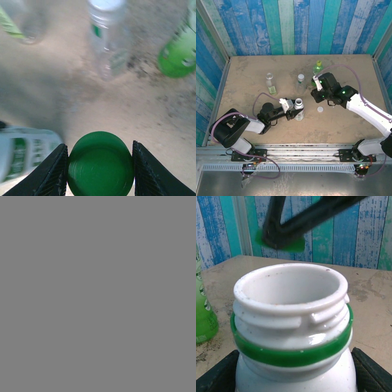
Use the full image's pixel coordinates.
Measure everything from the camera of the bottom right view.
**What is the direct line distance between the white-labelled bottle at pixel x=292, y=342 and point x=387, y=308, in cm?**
~39.4 cm

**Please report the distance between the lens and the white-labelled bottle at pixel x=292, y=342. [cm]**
About 5.9 cm.

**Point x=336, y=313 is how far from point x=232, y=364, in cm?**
About 5.1 cm.

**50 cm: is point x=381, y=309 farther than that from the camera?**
no

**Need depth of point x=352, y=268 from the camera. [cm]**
61.2 cm or so.

